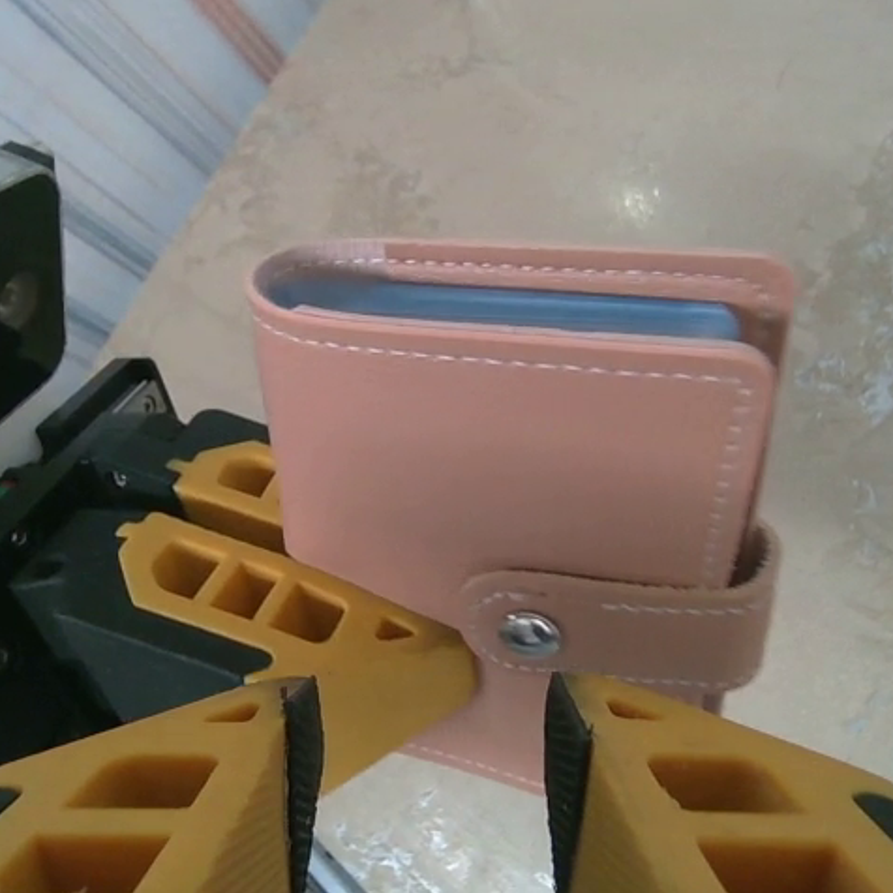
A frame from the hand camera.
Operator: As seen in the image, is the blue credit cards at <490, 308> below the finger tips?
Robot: No.
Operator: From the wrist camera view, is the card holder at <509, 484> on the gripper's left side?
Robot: no
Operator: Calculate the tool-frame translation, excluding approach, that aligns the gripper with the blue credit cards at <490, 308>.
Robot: It's 1 centimetre to the right and 4 centimetres up in the gripper's frame.
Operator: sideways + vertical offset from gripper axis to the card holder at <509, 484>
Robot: To center the card holder at <509, 484> on the tool axis, the gripper moves 1 centimetre right and 2 centimetres up.
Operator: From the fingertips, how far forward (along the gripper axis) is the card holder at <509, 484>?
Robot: 2 centimetres along the approach axis.
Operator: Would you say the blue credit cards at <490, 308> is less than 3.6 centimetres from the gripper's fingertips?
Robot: no
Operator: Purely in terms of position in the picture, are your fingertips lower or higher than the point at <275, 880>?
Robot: In the picture, the fingertips appear higher than the point at <275, 880>.
